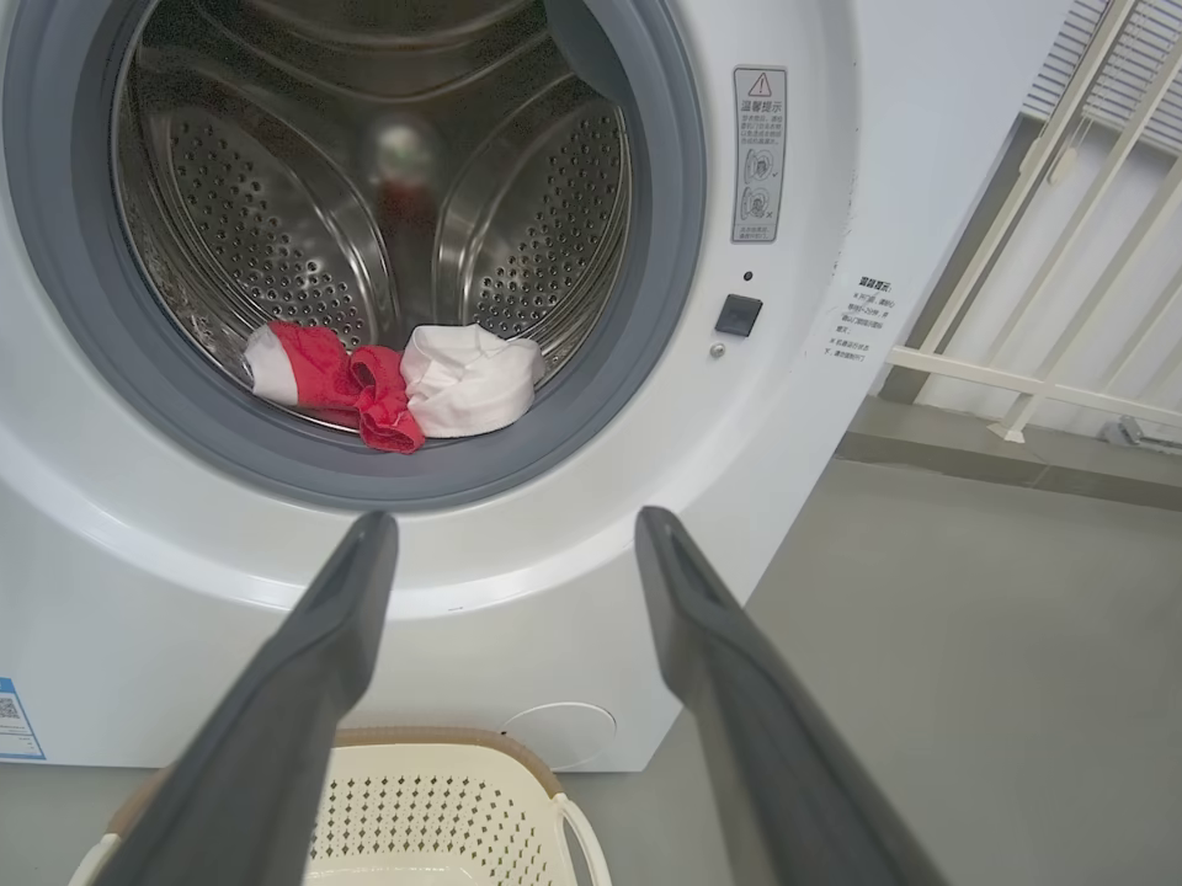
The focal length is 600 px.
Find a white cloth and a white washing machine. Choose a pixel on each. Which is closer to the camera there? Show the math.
White cloth: pixel (472, 373), depth ≈ 40.5 cm
White washing machine: pixel (653, 182), depth ≈ 29.2 cm
Comparison: 29.2 < 40.5
Closer: white washing machine
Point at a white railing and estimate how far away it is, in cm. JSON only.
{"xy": [1139, 334], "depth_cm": 131.8}
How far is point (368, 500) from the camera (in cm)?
36.8
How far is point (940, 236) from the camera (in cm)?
30.3
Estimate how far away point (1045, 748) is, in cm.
68.7
